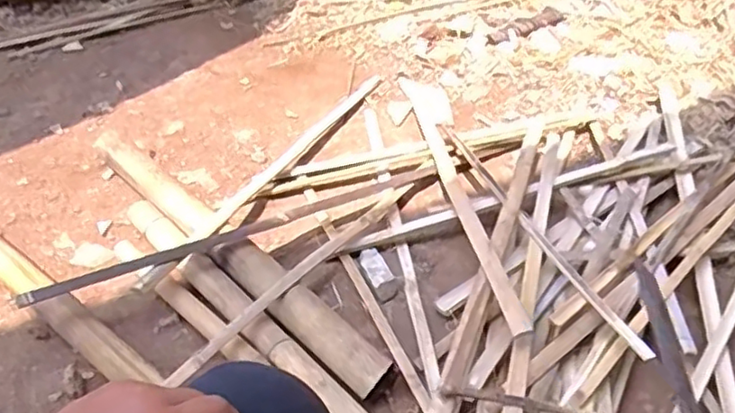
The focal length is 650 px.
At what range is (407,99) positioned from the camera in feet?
5.170

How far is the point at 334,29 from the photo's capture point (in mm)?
1831

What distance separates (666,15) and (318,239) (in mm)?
1259

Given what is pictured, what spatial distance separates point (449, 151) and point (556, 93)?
1.331 feet

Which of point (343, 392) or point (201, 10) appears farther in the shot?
point (201, 10)

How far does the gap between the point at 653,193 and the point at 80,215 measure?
1112mm

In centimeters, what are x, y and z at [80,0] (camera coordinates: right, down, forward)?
(-83.9, -60.0, 189.5)

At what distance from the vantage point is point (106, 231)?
1.186 meters

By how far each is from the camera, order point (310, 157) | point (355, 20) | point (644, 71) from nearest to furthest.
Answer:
point (310, 157) < point (644, 71) < point (355, 20)

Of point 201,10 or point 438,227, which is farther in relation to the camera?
point 201,10

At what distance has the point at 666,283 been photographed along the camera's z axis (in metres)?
1.080

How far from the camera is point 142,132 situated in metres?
1.452

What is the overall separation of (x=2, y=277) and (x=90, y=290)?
18.1 centimetres

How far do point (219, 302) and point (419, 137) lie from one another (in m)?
0.621

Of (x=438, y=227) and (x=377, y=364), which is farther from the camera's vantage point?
(x=438, y=227)

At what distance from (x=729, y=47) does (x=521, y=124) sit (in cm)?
65.9

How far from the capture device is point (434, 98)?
5.185ft

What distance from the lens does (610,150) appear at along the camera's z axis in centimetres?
147.5

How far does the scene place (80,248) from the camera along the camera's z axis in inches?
44.64

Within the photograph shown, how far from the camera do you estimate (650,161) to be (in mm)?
1325

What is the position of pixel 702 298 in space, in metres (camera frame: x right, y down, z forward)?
(0.550, 0.152, 1.097)

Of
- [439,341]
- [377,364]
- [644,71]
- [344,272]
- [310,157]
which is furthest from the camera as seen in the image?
[644,71]

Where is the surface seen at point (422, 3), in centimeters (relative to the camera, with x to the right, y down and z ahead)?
(15.8, -59.2, 194.9)
